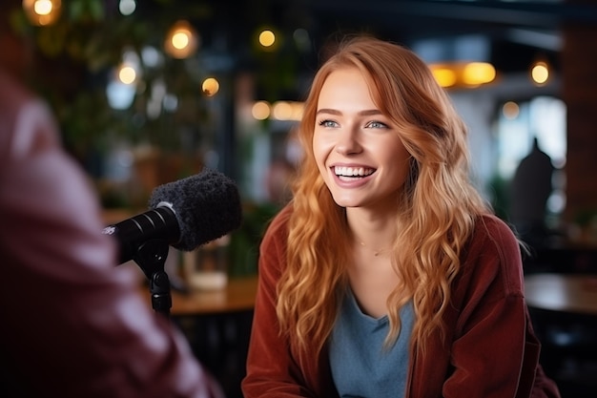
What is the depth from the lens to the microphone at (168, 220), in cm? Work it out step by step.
Edges: (116, 245), (238, 190)
Real span parallel to the image plane ≈ 21.3 cm
Span in the image = sqrt((238 - 116)^2 + (245 - 190)^2) = 134 px
Focal length ≈ 880 px
Depth = focal length * real span / span in the image = 880 * 21.3 / 134 = 139.9 cm
